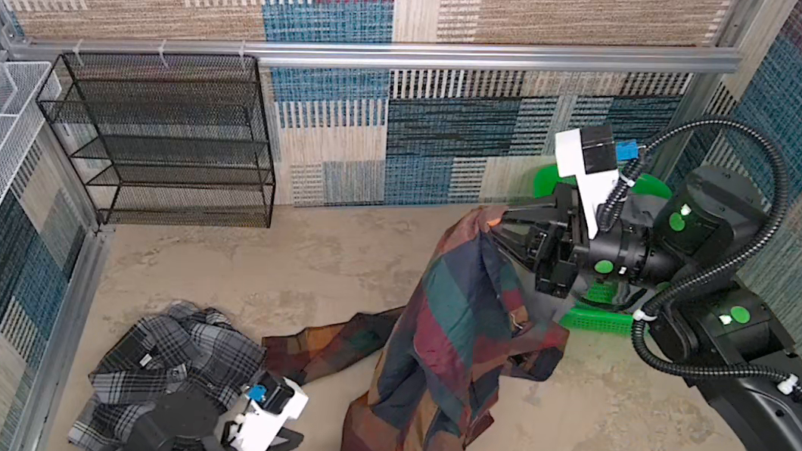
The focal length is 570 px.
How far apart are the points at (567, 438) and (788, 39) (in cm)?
68.7
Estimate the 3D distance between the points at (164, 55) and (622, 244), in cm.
75.7
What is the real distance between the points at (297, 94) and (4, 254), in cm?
57.6
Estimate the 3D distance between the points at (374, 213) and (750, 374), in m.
0.852
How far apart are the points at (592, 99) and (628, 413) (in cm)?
57.4
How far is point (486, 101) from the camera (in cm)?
108.9
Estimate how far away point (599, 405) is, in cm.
95.2
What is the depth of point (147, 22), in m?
0.941
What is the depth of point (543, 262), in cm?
54.0
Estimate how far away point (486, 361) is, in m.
0.713
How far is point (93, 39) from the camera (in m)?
0.952
